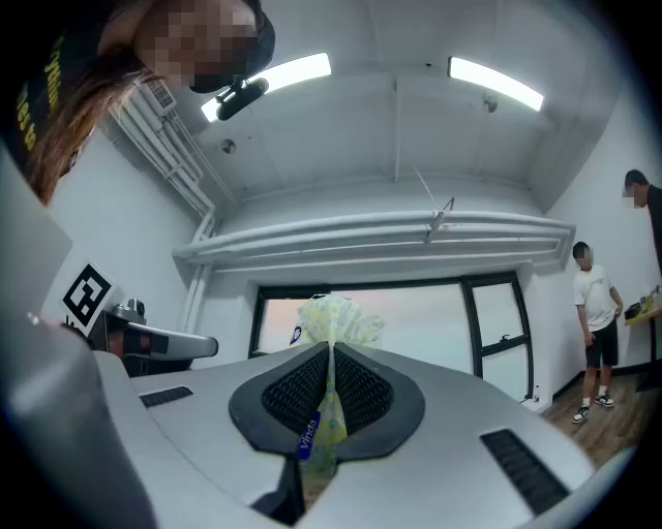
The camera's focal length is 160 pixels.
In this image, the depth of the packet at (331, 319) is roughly 0.1 m.
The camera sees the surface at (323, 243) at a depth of 1.4 m.
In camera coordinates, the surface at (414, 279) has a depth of 1.7 m.
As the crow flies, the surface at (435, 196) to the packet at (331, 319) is 2.3 m.
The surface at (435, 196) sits 1.7 m from the camera.
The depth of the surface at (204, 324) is 1.6 m.
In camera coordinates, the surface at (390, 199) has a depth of 1.8 m.
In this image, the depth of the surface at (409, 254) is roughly 1.5 m.
